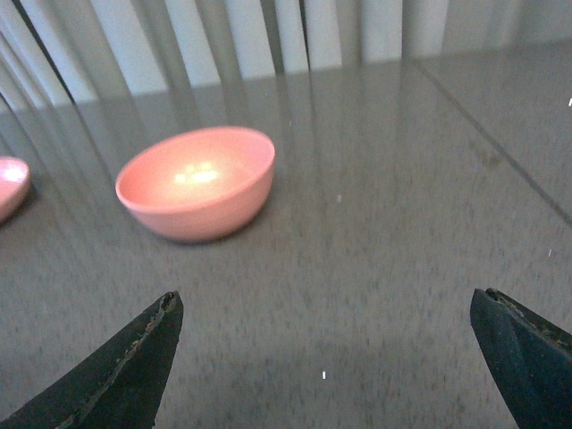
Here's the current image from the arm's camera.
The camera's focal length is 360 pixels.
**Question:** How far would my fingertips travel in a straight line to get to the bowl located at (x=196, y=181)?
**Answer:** I estimate 29.1 cm.

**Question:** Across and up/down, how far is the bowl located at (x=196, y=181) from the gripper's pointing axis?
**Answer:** Shift 10.2 cm to the left and 8.1 cm down.

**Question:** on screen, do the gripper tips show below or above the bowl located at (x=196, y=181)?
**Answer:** The gripper tips appear below the bowl located at (x=196, y=181) in the image.

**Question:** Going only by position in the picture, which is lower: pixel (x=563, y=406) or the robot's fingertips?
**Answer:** In the picture, pixel (x=563, y=406) appears lower than the robot's fingertips.

